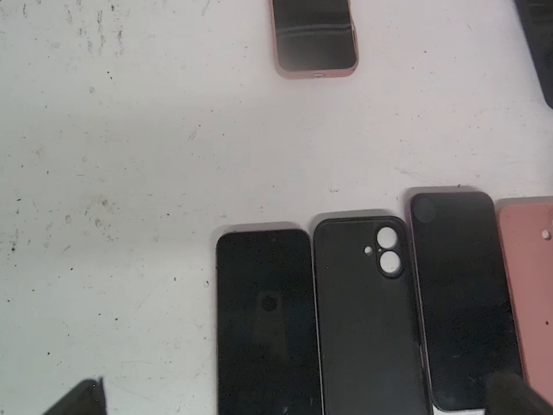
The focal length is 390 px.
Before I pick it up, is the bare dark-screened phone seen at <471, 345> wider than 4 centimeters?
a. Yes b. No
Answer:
a
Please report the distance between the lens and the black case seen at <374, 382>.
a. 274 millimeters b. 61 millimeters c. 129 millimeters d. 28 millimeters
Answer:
a
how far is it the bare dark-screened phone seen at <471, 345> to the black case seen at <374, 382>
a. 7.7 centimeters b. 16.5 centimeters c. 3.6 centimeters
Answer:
a
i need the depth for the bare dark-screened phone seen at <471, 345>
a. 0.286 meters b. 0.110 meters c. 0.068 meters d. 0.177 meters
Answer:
a
